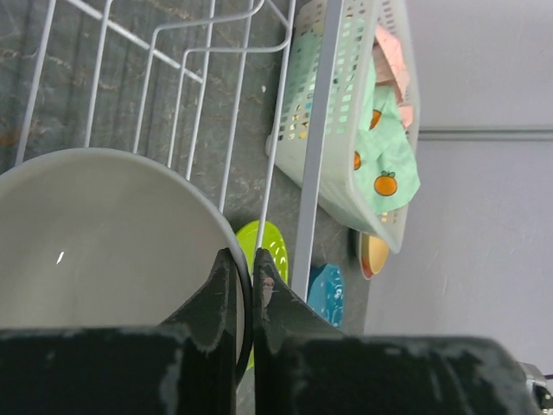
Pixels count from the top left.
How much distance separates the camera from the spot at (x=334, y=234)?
Depth: 64.3 cm.
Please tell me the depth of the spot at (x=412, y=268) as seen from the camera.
It's roughly 93.0 cm from the lens.
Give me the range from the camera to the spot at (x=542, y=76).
Somewhere near 65.2 cm.
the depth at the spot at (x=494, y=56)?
61.0 cm from the camera.
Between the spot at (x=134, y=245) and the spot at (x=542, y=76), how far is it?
They're about 74.2 cm apart.
